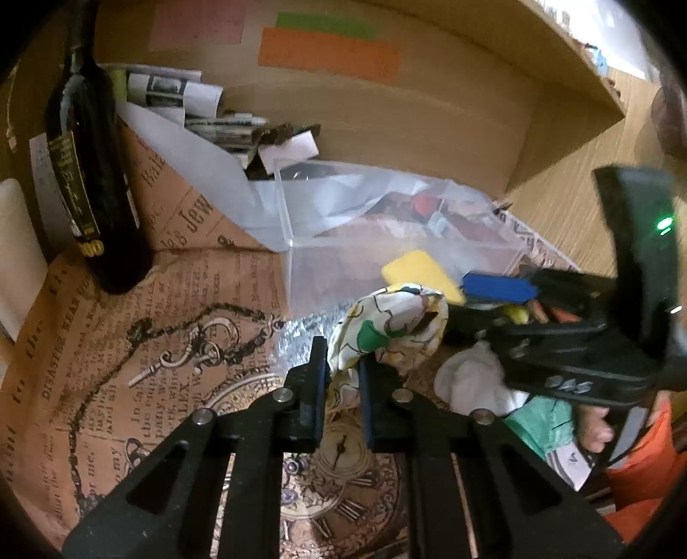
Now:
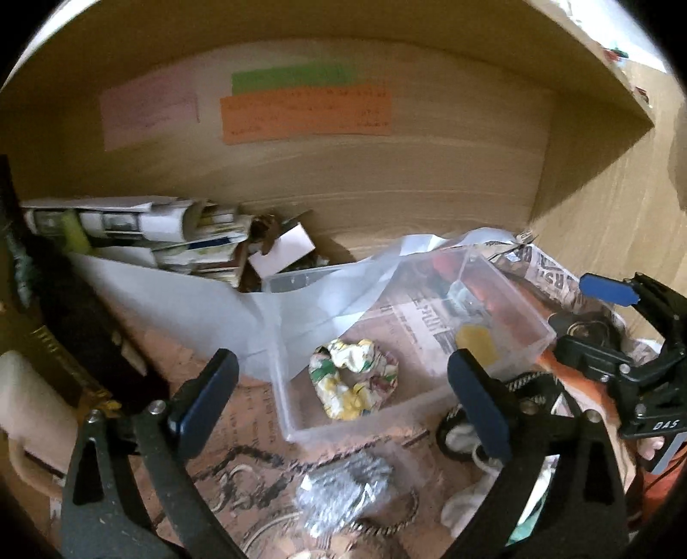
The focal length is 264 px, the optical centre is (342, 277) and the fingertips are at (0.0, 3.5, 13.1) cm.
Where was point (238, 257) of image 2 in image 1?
[253, 142]
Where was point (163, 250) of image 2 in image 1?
[190, 124]
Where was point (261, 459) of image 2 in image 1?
[240, 313]
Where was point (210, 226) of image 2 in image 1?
[234, 117]
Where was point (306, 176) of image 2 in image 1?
[319, 103]
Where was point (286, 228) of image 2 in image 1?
[298, 132]
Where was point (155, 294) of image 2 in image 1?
[176, 147]
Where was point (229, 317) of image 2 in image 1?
[234, 189]
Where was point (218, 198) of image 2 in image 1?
[240, 108]
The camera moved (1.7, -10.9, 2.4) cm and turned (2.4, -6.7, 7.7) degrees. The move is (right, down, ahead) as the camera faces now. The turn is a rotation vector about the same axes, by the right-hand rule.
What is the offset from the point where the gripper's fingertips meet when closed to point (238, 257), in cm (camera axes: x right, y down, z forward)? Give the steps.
In image 1: (253, 142)
Lens distortion: too large to triangulate
Depth ≈ 25.3 cm
Right of the camera ≈ -10.6 cm
Down from the camera ≈ -2.0 cm
Offset = (right, down, depth) - fingertips = (-10.6, -2.0, 25.3) - (0.0, 3.5, 13.1) = (-10.6, -5.5, 12.2) cm
Between the fingers? no
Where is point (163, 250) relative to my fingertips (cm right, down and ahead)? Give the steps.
In image 1: (190, 124)
Lens distortion: too large to triangulate
Depth ≈ 20.1 cm
Right of the camera ≈ -16.4 cm
Down from the camera ≈ -2.5 cm
Offset = (right, down, depth) - fingertips = (-16.4, -2.5, 20.1) - (0.0, 3.5, 13.1) = (-16.4, -6.0, 7.0) cm
Between the fingers? no
